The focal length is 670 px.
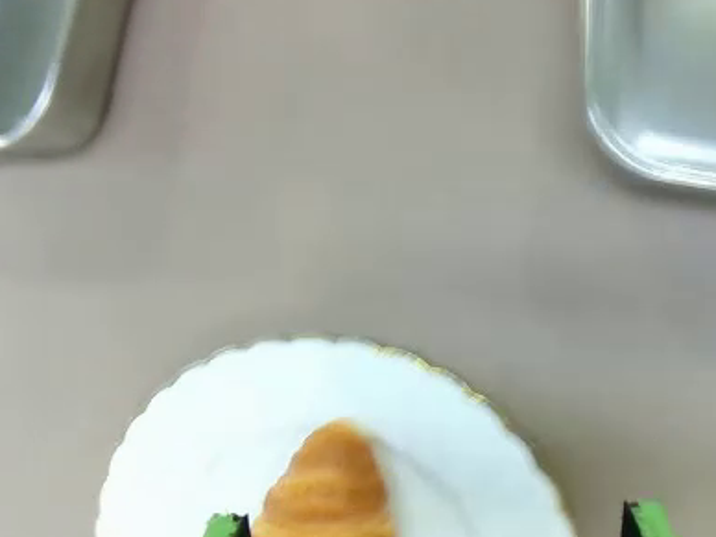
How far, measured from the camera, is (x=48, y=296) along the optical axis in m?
0.316

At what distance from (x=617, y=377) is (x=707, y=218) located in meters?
0.076

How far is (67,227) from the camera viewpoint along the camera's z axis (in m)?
0.316

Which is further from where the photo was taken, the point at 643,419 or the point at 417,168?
the point at 417,168

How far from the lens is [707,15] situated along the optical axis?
250 millimetres

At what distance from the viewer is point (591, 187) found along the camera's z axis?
0.257 m

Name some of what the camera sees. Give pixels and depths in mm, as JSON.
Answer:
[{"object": "white plate", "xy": [502, 493], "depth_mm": 241}]

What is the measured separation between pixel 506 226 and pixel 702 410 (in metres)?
0.110

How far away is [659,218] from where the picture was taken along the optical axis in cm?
24.9

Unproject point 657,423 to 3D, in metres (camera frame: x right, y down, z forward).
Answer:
(0.120, 0.060, 0.242)

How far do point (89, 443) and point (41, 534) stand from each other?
0.218 feet

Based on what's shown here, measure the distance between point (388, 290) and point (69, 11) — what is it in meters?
0.188

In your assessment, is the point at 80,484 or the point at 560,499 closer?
the point at 560,499

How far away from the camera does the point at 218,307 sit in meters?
0.292

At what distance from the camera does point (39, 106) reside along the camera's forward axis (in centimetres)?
26.0

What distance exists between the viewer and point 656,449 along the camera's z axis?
0.792 feet

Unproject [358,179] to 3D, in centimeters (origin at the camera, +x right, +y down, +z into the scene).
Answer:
(0.0, -3.8, 28.1)
